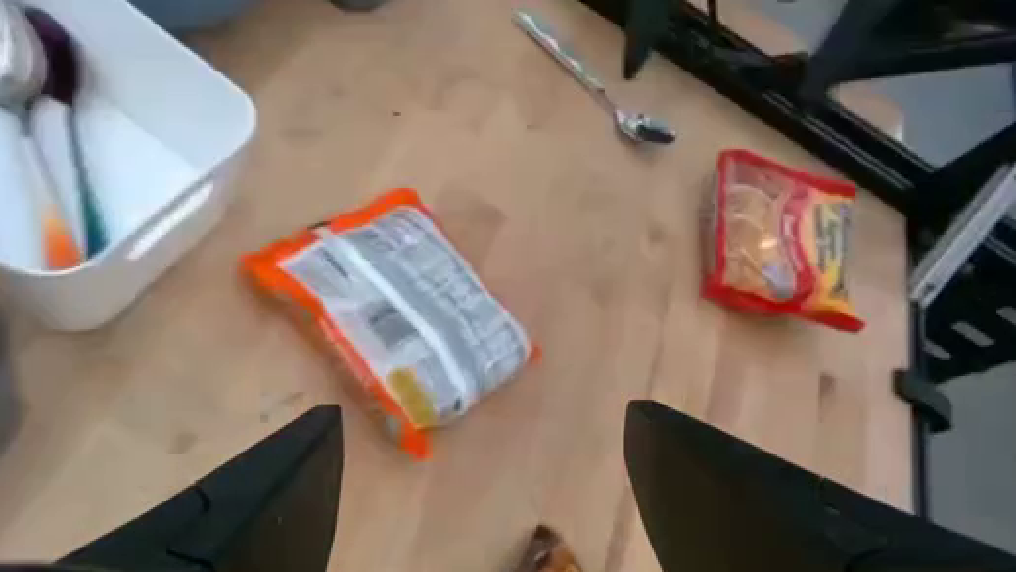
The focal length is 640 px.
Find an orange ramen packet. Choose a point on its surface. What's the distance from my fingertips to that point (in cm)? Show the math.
Where the fingertips would meet: pixel (480, 423), depth ≈ 11.0 cm
Orange ramen packet: pixel (370, 273), depth ≈ 35.8 cm
Forward = object depth − fingertip depth = 35.8 − 11.0 = 24.8 cm
Right of the fingertips ≈ -3.9 cm
Down from the fingertips ≈ -4.1 cm
Total distance = √(forward² + right² + down²) = √(24.8² + (-3.9)² + (-4.1)²) = 25.4 cm
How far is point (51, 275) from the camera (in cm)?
24.8
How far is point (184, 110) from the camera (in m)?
0.346
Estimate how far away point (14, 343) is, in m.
0.308
